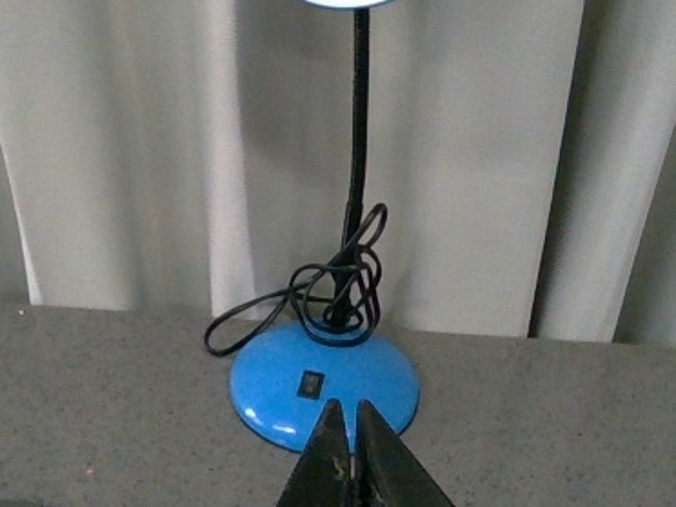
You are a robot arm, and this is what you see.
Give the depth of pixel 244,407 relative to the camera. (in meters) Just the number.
0.498

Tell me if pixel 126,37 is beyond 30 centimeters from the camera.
Yes

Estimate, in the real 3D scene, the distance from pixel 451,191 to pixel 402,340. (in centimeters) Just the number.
13.1

